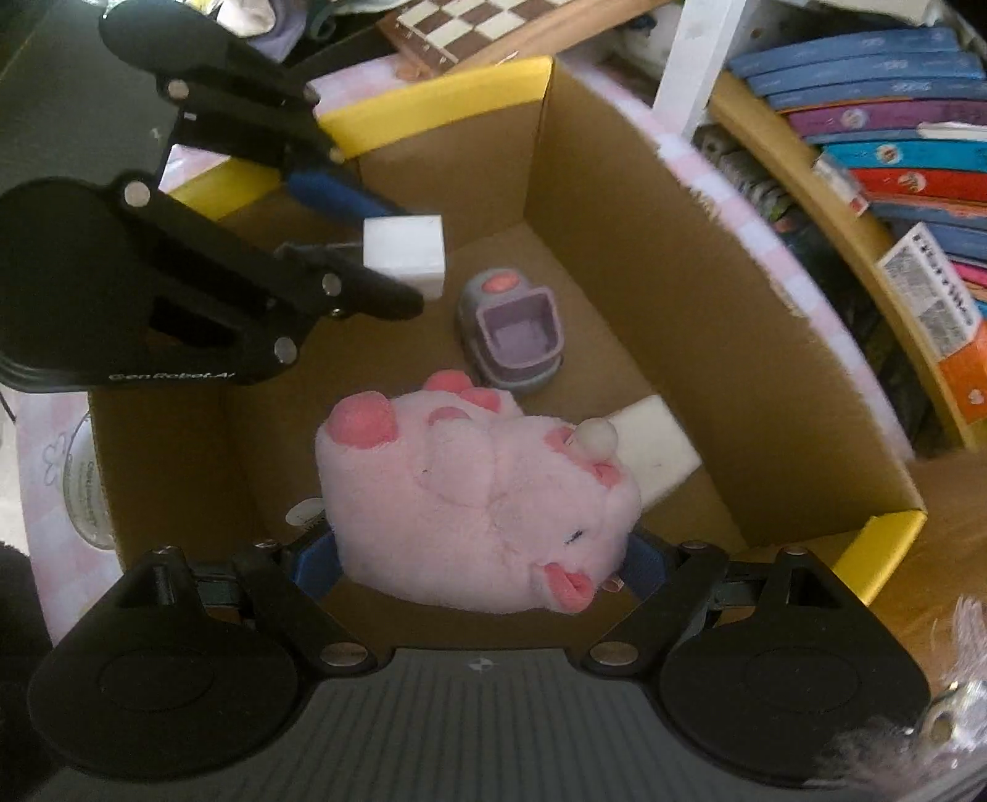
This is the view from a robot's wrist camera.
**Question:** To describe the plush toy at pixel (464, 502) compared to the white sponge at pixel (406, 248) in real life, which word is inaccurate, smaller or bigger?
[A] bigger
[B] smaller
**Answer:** [B]

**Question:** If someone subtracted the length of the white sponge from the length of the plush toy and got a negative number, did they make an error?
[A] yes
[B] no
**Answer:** [A]

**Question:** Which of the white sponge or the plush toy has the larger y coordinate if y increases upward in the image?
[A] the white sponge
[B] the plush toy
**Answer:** [A]

